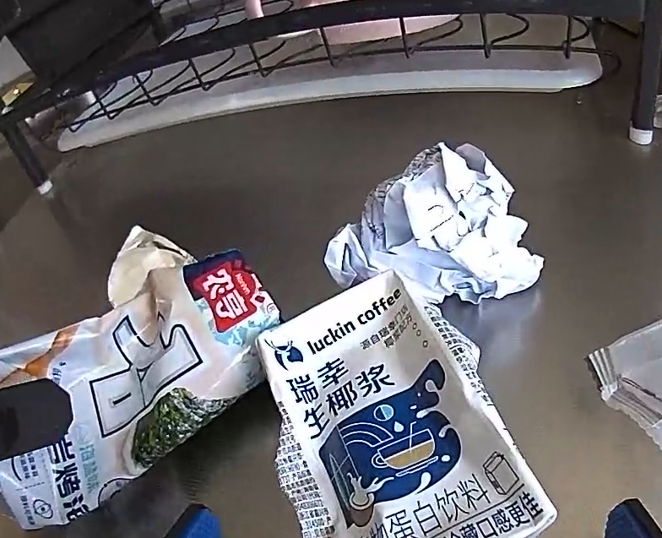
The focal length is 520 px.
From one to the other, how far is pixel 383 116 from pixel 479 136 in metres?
0.06

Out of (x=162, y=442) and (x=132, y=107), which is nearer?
(x=162, y=442)

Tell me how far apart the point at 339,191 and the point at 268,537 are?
0.510 ft

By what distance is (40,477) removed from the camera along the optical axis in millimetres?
140

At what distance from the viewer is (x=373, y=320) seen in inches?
5.66

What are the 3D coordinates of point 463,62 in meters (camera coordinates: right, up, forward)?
(0.062, 0.106, 0.241)

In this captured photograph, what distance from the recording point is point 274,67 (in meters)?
0.27

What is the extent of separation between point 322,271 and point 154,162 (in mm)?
182

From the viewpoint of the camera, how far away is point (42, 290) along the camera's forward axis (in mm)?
262

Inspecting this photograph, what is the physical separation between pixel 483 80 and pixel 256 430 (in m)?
0.19

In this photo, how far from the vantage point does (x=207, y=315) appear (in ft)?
0.51

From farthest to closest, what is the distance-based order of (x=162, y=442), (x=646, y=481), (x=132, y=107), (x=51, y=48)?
(x=51, y=48)
(x=132, y=107)
(x=162, y=442)
(x=646, y=481)

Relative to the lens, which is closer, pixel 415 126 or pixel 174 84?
pixel 415 126

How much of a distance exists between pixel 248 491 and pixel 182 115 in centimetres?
23.7

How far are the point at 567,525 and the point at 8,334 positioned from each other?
275 millimetres

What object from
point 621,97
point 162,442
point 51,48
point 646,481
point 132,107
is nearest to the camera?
point 646,481

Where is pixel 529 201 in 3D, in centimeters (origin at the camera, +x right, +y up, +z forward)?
(8.1, 3.0, 20.4)

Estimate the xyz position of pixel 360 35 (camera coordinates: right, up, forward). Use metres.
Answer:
(0.011, 0.126, 0.260)

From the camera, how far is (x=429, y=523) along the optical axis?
99 millimetres

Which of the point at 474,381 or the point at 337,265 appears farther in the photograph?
the point at 337,265

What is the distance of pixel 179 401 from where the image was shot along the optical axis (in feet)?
0.49

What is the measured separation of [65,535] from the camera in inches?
5.80

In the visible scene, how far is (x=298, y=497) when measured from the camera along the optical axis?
117 mm
